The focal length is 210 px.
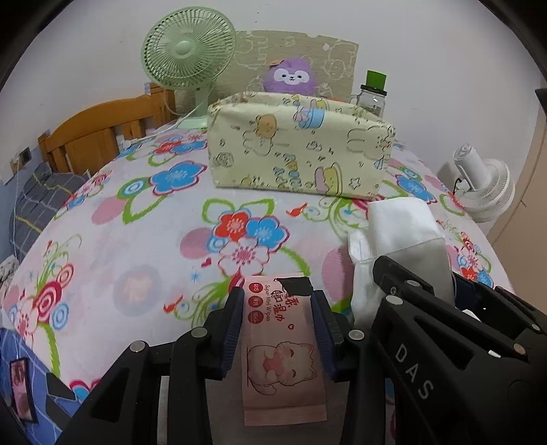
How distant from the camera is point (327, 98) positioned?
52.7cm

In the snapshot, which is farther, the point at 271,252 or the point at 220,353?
the point at 271,252

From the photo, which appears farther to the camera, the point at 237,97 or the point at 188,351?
the point at 237,97

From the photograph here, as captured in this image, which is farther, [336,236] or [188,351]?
[336,236]

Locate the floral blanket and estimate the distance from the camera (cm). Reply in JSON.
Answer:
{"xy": [137, 240], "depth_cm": 17.5}

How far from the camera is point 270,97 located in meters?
0.278

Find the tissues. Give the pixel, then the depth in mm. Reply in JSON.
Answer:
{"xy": [403, 233], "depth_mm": 118}

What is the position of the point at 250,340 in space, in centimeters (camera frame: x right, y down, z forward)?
(-1.3, 5.2, 9.9)

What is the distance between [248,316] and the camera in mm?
109

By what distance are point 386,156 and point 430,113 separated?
624 millimetres

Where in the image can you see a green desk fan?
(188, 51)

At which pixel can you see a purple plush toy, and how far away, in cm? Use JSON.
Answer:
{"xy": [291, 77], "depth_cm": 42.1}

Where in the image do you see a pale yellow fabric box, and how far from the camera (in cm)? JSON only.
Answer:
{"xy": [297, 151], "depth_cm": 19.7}

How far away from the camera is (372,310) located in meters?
0.117

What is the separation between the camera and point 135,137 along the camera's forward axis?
1.899 feet

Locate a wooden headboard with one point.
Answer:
[92,130]

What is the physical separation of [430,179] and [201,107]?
0.577m

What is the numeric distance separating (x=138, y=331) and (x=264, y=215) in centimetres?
15.4

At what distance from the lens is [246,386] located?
8.3 cm

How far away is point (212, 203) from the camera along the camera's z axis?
0.219m

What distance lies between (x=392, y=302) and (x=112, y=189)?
1.152 feet

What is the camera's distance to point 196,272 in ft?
0.510

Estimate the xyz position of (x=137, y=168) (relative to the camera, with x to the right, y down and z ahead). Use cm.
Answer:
(-23.3, -12.0, 28.5)
